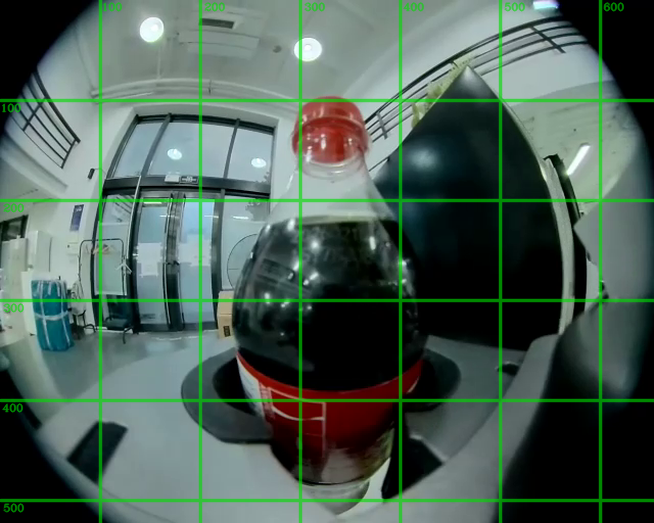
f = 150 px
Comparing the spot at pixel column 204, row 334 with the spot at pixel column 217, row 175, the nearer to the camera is the spot at pixel column 204, row 334.
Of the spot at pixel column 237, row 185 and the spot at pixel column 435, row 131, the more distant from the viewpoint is the spot at pixel column 237, row 185.
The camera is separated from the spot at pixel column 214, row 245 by 2.42 metres.
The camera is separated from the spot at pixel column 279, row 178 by 2.86 metres.
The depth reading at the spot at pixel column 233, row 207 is 2.63 metres.
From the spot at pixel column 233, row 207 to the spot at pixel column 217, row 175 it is 0.73 metres.
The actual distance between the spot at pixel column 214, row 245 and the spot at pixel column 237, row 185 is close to 1.24 metres.
